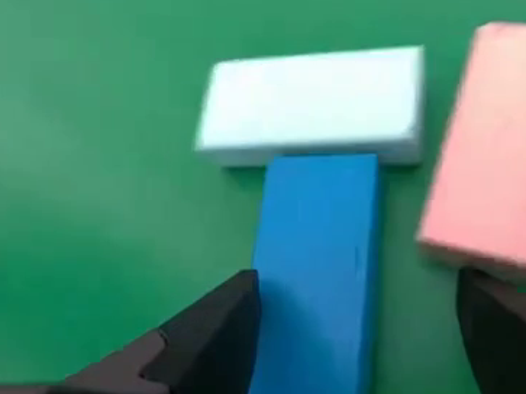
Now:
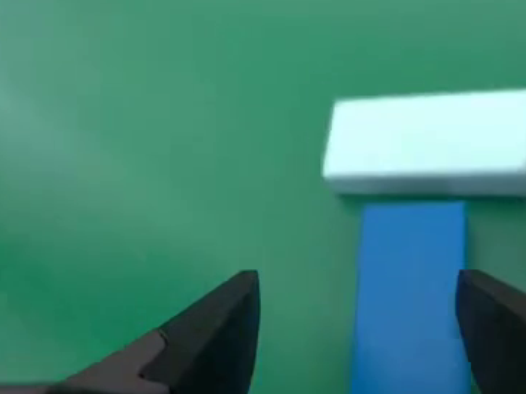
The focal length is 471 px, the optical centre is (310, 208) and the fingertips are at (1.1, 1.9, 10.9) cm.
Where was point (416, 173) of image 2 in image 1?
[297, 142]
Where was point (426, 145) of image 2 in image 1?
[308, 111]
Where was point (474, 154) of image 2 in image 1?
[357, 119]
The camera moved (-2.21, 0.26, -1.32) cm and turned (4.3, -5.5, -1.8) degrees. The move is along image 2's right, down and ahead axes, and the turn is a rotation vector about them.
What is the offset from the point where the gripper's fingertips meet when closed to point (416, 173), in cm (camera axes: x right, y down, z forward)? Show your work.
Same point in image 1: (297, 142)
Lens distortion: small
Corrected for the turn = (297, 142) rotated by (-4.3, 5.5, 1.8) degrees = (344, 178)
Disparity in x = 344 - 416 = -72 px
Pixels from centre = 344 - 310 = 34 px
Depth = (focal length · move right - pixels from centre · move ahead) / disparity = (471 · (-2.21) - 34 · (-1.32)) / (-72) = (-1040.91 - (-44.88)) / (-72) = -996.03 / (-72) = 13.8 cm
Right of the camera = (x - centre x) · depth / focal length = (416 - 310) · 13.8 / 471 = 3.1 cm
Down from the camera = (y - centre y) · depth / focal length = (173 - 208) · 13.8 / 471 = -1.0 cm
Offset = (right, down, depth) - fingertips = (3.1, -1.0, 13.8) - (1.1, 1.9, 10.9) = (2.0, -2.9, 2.9) cm
Would closing now pinch that exact spot? no
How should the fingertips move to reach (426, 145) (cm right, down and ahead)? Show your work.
Same point in image 1: (308, 111)
Lens distortion: small
Corrected for the turn = (308, 111) rotated by (-4.3, 5.5, 1.8) degrees = (356, 148)
Disparity in x = 356 - 426 = -70 px
Pixels from centre = 356 - 310 = 46 px
Depth = (focal length · move right - pixels from centre · move ahead) / disparity = (471 · (-2.21) - 46 · (-1.32)) / (-70) = (-1040.91 - (-60.72)) / (-70) = -980.19 / (-70) = 14.0 cm
Right of the camera = (x - centre x) · depth / focal length = (426 - 310) · 14.0 / 471 = 3.4 cm
Down from the camera = (y - centre y) · depth / focal length = (145 - 208) · 14.0 / 471 = -1.9 cm
Offset = (right, down, depth) - fingertips = (3.4, -1.9, 14.0) - (1.1, 1.9, 10.9) = (2.3, -3.8, 3.1) cm
Would closing now pinch that exact spot? no
